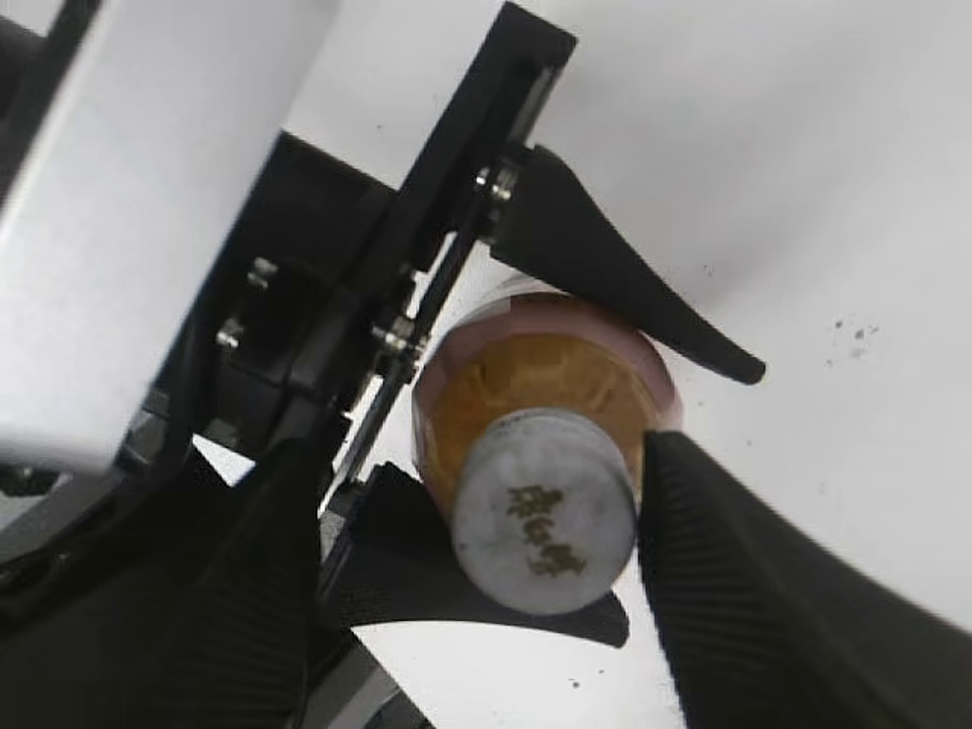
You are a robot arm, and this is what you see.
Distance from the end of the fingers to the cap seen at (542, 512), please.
14mm
